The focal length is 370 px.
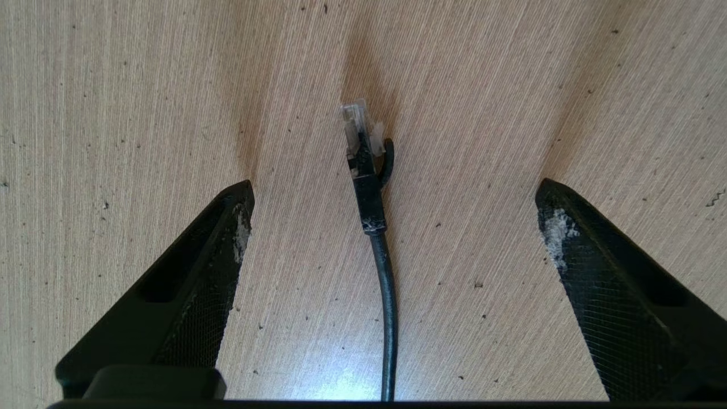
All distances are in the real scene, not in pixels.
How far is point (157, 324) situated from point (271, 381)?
0.318 ft

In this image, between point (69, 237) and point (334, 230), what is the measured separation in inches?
3.56

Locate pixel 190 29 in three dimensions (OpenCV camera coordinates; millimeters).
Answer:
(-45, -47, 99)

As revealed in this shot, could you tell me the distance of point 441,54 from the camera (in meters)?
0.10

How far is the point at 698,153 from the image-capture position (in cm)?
10.5

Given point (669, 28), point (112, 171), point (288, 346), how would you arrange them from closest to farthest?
1. point (669, 28)
2. point (112, 171)
3. point (288, 346)

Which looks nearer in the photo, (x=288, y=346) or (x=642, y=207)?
(x=642, y=207)

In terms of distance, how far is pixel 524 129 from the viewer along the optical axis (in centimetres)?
10.5

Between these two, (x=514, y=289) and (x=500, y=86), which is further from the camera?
(x=514, y=289)

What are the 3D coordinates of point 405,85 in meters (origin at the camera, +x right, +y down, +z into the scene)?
(0.012, -0.033, 0.102)

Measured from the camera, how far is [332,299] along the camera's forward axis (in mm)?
131

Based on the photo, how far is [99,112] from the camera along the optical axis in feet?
0.36

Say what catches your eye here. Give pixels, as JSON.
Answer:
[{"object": "black ethernet cable", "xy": [387, 296]}]

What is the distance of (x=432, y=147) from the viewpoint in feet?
0.36

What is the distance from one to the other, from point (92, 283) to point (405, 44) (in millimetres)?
134

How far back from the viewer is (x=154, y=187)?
117 mm

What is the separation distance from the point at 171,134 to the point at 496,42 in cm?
9.4

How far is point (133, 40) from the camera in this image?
100 millimetres
